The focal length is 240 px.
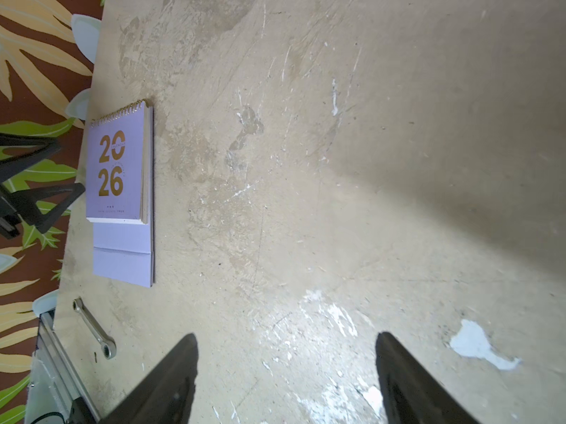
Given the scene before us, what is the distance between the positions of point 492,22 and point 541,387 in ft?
0.618

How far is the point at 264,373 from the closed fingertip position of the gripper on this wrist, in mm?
146

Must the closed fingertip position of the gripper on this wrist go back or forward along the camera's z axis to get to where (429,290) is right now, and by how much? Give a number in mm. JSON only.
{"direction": "forward", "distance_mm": 54}

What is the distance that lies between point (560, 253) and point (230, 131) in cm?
24.4

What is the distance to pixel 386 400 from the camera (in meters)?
0.086

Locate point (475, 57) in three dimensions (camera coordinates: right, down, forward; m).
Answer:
(0.113, -0.085, 0.138)

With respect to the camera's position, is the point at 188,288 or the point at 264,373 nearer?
the point at 264,373

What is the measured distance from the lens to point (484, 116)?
5.35 inches

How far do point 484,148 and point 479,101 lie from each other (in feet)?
0.086

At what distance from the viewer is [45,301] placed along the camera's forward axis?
497 mm

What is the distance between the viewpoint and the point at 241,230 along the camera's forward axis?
22.7 centimetres

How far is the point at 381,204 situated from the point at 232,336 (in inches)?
7.05

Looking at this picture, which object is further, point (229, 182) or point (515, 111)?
point (229, 182)

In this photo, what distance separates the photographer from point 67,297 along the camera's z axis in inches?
17.10

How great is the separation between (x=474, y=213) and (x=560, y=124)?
0.056 meters

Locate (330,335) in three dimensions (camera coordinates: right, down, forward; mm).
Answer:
(36, 88, 182)

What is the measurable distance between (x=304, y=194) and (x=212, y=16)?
0.677 feet

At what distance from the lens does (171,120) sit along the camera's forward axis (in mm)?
283

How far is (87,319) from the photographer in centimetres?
37.7

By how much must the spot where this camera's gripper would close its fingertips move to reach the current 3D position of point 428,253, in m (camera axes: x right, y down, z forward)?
(0.090, -0.026, 0.054)

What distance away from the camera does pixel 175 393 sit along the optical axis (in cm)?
7.8

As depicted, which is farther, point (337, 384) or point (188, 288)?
point (188, 288)

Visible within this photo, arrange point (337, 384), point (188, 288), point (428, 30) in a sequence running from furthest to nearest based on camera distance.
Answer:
point (188, 288) > point (337, 384) > point (428, 30)

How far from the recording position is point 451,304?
0.144 meters

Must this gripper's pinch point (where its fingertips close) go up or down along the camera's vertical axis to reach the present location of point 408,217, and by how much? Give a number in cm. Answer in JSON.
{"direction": "up", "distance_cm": 4.7}

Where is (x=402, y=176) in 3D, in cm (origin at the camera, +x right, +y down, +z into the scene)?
(8.0, -2.2, 15.8)

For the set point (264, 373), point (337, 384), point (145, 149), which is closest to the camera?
point (337, 384)
